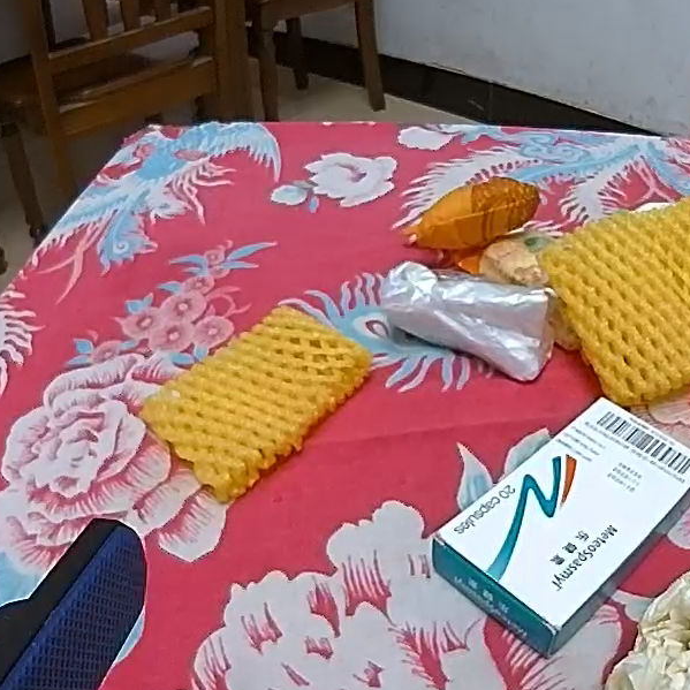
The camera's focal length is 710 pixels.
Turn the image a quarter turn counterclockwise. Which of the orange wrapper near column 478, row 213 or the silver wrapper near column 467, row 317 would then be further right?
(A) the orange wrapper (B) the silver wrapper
B
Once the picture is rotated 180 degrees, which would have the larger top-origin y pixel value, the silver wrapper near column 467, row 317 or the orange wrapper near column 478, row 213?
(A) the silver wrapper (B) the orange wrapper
B
